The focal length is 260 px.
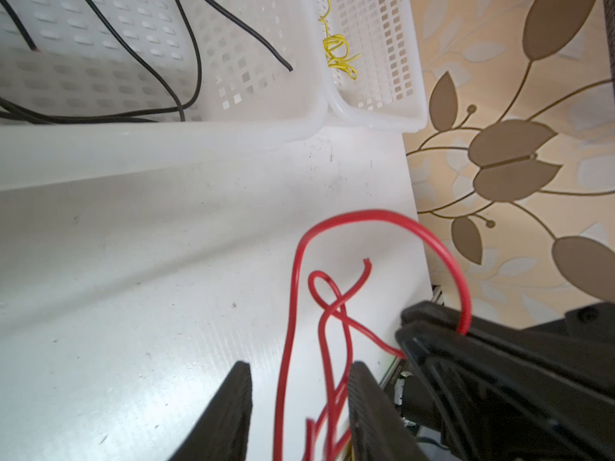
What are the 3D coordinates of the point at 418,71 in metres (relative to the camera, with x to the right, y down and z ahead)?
(0.155, -0.209, 0.365)

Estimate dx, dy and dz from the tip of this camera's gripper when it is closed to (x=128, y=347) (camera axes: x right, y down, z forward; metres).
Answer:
(-0.120, 0.024, 0.080)

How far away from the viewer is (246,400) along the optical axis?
8.8cm

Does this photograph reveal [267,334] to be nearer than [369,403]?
No

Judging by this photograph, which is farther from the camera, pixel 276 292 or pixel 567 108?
pixel 567 108

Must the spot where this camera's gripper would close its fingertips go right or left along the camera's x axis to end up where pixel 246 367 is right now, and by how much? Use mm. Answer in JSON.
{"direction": "left", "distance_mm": 18}

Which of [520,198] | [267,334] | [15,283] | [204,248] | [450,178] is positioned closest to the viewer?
[15,283]

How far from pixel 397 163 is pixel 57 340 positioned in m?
0.549

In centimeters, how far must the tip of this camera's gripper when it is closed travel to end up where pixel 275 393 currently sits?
19.8

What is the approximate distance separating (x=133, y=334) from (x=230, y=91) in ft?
0.631

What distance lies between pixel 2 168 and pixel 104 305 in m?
0.122

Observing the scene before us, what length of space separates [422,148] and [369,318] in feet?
1.377

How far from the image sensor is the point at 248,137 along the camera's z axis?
0.449 ft

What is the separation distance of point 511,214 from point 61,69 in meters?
0.700

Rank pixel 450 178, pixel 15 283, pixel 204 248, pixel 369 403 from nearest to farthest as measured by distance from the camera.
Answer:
pixel 369 403 < pixel 15 283 < pixel 204 248 < pixel 450 178

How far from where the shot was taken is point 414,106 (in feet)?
1.211

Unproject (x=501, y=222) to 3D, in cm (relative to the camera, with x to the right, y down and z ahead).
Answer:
(41.4, -1.6, 56.1)

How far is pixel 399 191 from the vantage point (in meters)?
0.531

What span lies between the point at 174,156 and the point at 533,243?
672mm

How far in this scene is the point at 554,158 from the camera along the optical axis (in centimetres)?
48.5

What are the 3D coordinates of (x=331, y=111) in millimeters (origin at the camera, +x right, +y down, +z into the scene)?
(18, -86, 200)

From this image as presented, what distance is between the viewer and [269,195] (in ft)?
0.915

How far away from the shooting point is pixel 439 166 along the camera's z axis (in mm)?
608

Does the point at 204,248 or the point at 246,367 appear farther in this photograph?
the point at 204,248

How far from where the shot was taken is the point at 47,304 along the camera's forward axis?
0.482ft

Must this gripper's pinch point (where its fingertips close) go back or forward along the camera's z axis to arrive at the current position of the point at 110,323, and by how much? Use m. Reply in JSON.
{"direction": "forward", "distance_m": 0.074}

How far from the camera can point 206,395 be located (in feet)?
0.686
